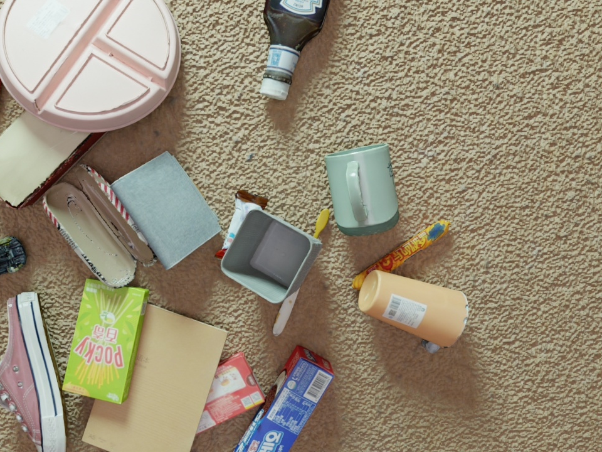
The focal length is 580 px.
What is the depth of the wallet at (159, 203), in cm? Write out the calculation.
Edges: (139, 166), (195, 250)
Real size: about 13.2 cm
Size in pixels = sqrt((195 - 139)^2 + (250 - 166)^2) = 101 px
Distance from the camera = focal length * real size / size in pixels = 580 * 13.2 / 101 = 75.8 cm
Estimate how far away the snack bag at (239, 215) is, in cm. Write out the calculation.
Edges: (244, 189), (221, 259)
Real size: about 9.8 cm
Size in pixels = sqrt((244 - 221)^2 + (259 - 189)^2) = 74 px
Distance from the camera = focal length * real size / size in pixels = 580 * 9.8 / 74 = 76.8 cm
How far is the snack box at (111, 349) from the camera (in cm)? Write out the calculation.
Edges: (123, 286), (98, 399)
Real size: about 15.7 cm
Size in pixels = sqrt((123 - 98)^2 + (399 - 286)^2) = 116 px
Distance from the camera = focal length * real size / size in pixels = 580 * 15.7 / 116 = 78.5 cm
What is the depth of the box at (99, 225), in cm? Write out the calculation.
Edges: (57, 184), (131, 282)
Real size: about 16.1 cm
Size in pixels = sqrt((131 - 57)^2 + (282 - 184)^2) = 123 px
Distance from the camera = focal length * real size / size in pixels = 580 * 16.1 / 123 = 75.9 cm
